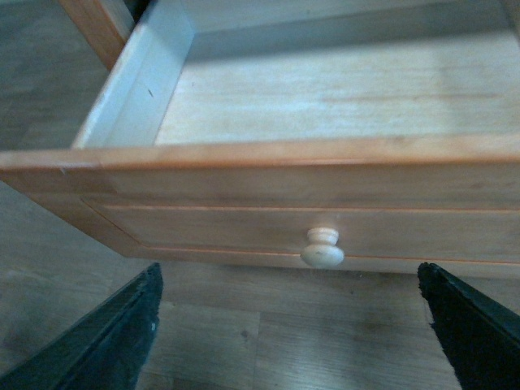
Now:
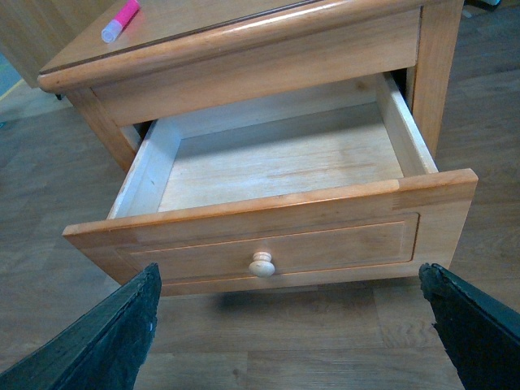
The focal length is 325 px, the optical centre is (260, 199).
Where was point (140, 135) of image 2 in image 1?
[132, 15]
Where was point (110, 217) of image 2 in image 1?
[78, 144]
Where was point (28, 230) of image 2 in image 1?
[14, 140]
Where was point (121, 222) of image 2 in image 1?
[87, 157]
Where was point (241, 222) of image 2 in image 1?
[308, 180]
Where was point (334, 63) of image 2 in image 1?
out of view
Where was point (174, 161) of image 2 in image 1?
[183, 64]
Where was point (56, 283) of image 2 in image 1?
hidden
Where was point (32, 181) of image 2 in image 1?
[18, 83]
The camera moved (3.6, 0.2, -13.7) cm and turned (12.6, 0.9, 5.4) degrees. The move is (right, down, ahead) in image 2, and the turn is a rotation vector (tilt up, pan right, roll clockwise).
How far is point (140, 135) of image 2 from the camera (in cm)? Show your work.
Same point in image 1: (132, 15)
Lens distortion: small
Corrected for the turn = (132, 15) rotated by (-12.6, -0.9, -5.4) degrees = (125, 111)
Shift in y = 111 - 135 = -24 px
Pixels from centre = 111 - 199 = -88 px
Depth = (focal length * move down - pixels from centre * move ahead) / shift = (325 * 0.2 - (-88) * (-13.7)) / (-24) = (65 - 1205.6) / (-24) = -1140.6 / (-24) = 47.5 cm
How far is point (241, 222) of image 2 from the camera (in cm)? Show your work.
Same point in image 1: (308, 180)
Lens distortion: small
Corrected for the turn = (308, 180) rotated by (-12.6, -0.9, -5.4) degrees = (305, 248)
Shift in x = 305 - 241 = 64 px
Pixels from centre = 305 - 260 = 45 px
Depth = (focal length * move right - pixels from centre * move ahead) / shift = (325 * 3.6 - 45 * (-13.7)) / 64 = (1170 - (-616.5)) / 64 = 1786.5 / 64 = 27.9 cm
